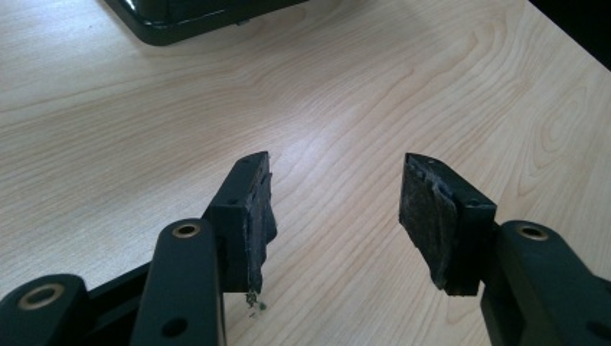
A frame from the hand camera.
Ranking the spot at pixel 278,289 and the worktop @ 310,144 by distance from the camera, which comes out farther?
the worktop @ 310,144
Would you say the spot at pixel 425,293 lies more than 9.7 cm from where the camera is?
yes
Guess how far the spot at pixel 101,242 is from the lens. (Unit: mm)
130 mm
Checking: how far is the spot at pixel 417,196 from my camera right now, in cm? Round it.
9 cm
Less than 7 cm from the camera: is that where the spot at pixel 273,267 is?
no
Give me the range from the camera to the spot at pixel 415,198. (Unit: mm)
95 mm
